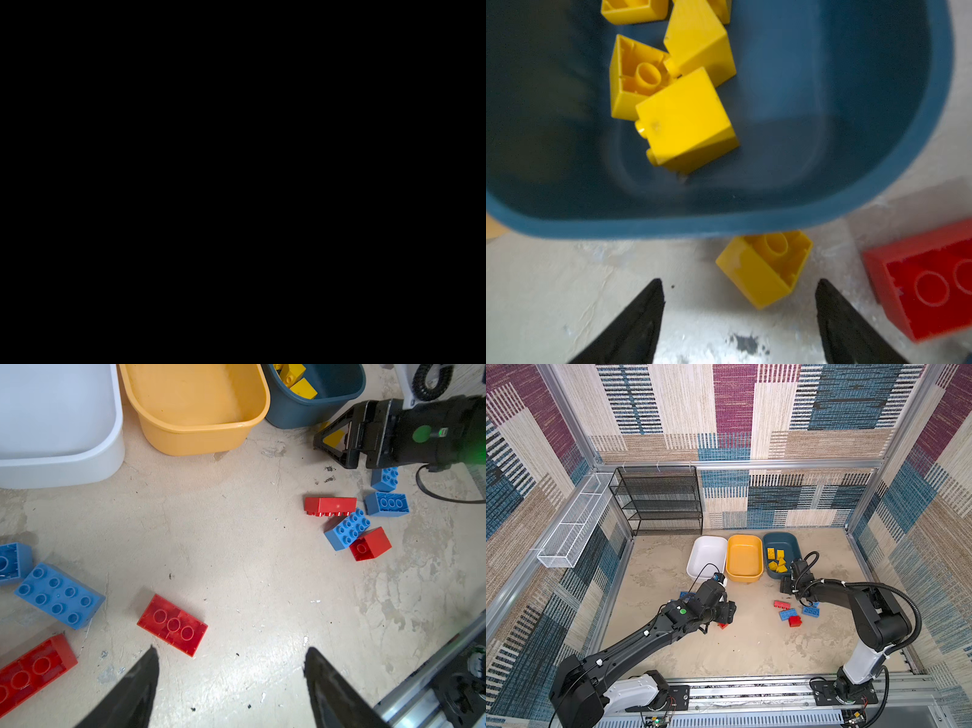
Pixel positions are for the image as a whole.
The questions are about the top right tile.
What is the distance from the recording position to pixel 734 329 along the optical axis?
0.115 m

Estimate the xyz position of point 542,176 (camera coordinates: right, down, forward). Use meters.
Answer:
(-0.078, -0.002, 0.091)

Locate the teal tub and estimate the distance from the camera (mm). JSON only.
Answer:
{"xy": [672, 221], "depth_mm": 59}

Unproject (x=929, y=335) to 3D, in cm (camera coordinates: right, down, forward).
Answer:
(8.1, 5.8, 7.9)

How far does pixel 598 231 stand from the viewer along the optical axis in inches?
2.46

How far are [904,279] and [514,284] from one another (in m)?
0.229

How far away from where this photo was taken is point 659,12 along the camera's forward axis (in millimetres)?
126

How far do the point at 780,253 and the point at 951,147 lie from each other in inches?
4.27

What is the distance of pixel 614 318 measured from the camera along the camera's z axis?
0.129 metres

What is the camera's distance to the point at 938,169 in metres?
0.104

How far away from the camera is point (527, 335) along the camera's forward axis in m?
0.138

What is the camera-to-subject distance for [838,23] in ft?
0.349

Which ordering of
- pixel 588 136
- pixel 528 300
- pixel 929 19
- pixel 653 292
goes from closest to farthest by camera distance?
pixel 929 19 < pixel 653 292 < pixel 588 136 < pixel 528 300

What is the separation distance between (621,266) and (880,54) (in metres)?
0.166

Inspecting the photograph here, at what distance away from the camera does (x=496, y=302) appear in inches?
5.73

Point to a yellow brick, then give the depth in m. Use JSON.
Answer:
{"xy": [764, 267], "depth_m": 0.087}

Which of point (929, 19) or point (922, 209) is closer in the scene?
point (929, 19)

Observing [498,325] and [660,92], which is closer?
[660,92]

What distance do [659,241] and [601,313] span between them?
0.178 ft
